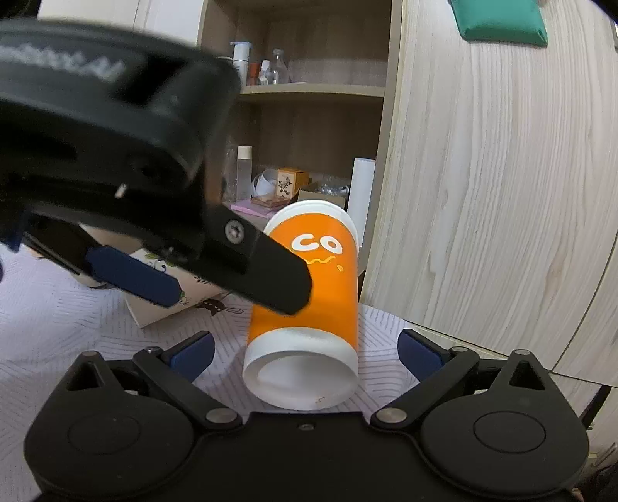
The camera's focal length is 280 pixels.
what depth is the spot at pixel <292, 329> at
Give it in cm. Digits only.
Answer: 14.0
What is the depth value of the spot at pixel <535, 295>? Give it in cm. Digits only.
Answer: 33.7
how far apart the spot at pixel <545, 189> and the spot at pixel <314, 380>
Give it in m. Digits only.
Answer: 0.393
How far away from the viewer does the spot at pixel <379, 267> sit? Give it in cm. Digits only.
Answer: 45.9
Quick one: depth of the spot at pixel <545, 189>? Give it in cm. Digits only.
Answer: 28.3
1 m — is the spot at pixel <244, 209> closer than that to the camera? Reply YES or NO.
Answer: YES
